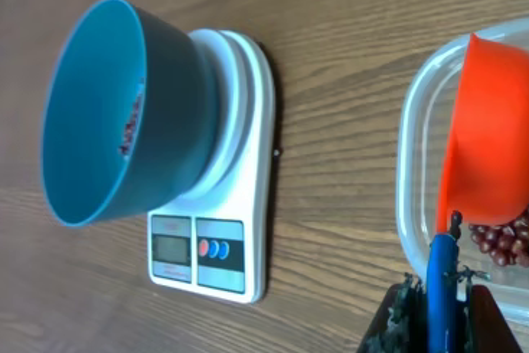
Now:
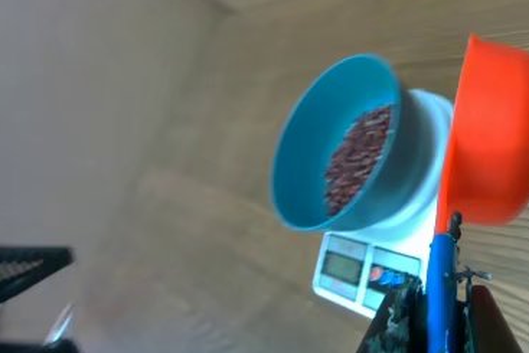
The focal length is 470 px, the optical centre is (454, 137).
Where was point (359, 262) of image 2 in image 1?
[186, 239]
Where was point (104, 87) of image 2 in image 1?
out of view
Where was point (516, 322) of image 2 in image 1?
[349, 263]
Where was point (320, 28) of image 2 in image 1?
out of view
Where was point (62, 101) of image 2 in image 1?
out of view
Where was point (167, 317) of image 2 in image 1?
[18, 348]
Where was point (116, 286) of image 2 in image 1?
out of view
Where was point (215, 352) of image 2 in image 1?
out of view
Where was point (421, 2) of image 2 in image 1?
out of view
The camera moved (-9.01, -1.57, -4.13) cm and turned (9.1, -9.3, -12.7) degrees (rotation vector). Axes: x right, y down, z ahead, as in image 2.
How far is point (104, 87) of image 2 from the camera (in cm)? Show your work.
Same point in image 1: out of view, so can't triangulate
Depth ≈ 91.9 cm
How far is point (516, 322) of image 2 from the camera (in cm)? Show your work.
Same point in image 1: (349, 263)
Lens distortion: small
Without the rotation = (349, 263) rotated by (-9.1, 9.3, 12.7) degrees = (389, 323)
Parallax in x = 389 - 516 = -127 px
Pixels from centre = 389 - 454 = -65 px
Depth = (focal length * move right - pixels from centre * move ahead) / parallax = (470 * (-9.01) - (-65) * (-4.13)) / (-127) = (-4234.7 - 268.45) / (-127) = -4503.15 / (-127) = 35.5 cm
